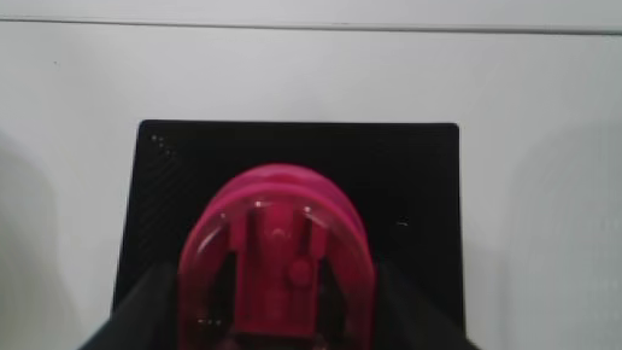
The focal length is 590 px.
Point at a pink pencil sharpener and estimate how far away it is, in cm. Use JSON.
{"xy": [276, 274], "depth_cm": 10.8}
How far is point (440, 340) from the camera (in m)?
0.087
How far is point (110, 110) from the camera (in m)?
0.261
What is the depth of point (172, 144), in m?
0.134
